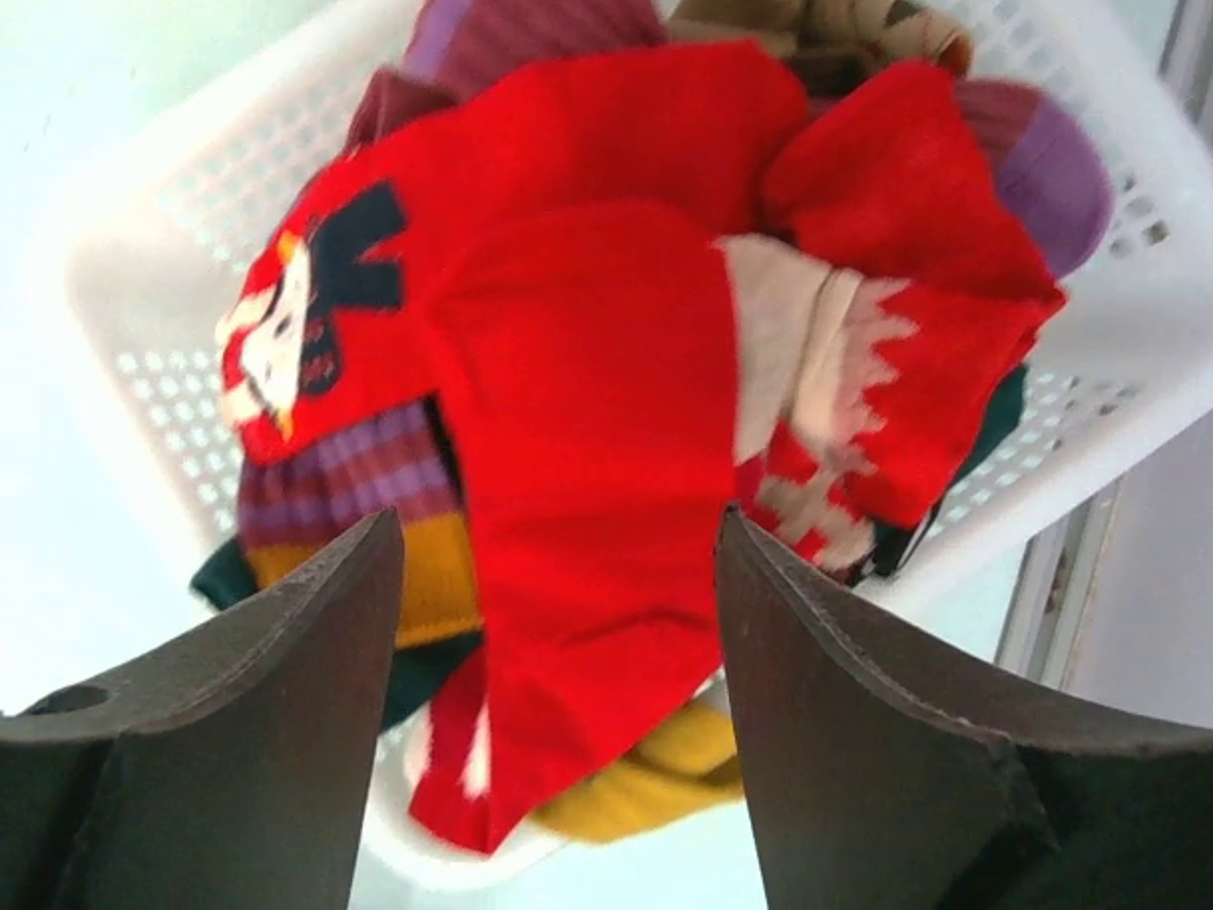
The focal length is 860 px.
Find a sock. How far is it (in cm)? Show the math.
Position in the image: (584, 311)
Endpoints: (566, 786), (590, 208)
Span in the image = sqrt((590 - 566)^2 + (786 - 208)^2) = 578 px
Actual span ≈ 16.7 cm
Distance from the camera = focal length * actual span / span in the image = 860 * 16.7 / 578 = 24.8 cm
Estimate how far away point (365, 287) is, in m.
0.250
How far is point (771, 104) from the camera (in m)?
0.272
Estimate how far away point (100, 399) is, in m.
0.273
